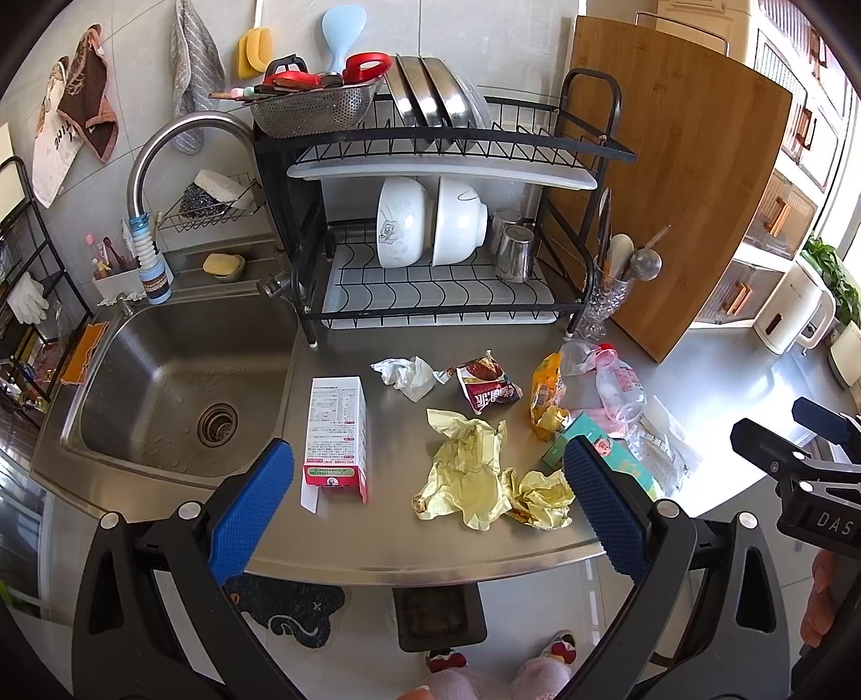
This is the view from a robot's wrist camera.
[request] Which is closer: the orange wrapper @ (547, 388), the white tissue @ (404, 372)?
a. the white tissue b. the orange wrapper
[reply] b. the orange wrapper
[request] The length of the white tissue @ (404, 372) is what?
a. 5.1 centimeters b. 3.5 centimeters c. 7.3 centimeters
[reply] c. 7.3 centimeters
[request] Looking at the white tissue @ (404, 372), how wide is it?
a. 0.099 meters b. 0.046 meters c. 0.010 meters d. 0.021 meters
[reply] b. 0.046 meters
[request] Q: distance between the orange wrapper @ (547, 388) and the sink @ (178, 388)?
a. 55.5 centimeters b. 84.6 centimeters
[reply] b. 84.6 centimeters
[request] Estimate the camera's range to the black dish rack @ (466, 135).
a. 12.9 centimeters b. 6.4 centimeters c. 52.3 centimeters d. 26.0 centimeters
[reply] d. 26.0 centimeters
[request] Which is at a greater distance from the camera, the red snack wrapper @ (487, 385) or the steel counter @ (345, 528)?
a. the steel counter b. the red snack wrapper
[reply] b. the red snack wrapper
